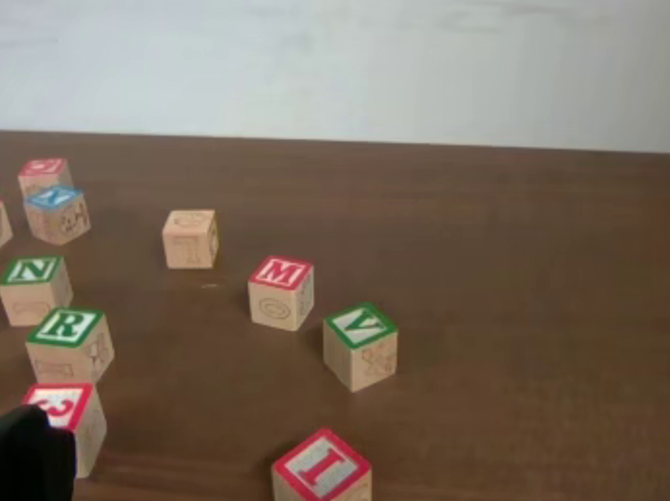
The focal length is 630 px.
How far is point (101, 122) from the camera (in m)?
0.634
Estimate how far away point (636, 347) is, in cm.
36.8
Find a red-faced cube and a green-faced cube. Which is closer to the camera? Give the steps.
Red-faced cube: at (283, 281), depth ≈ 37.0 cm
Green-faced cube: at (361, 331), depth ≈ 33.3 cm
Compare the depths: 33.3 < 37.0
Closer to the camera: green-faced cube
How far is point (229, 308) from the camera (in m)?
0.396
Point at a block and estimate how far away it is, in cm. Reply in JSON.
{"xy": [322, 474], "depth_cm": 25.4}
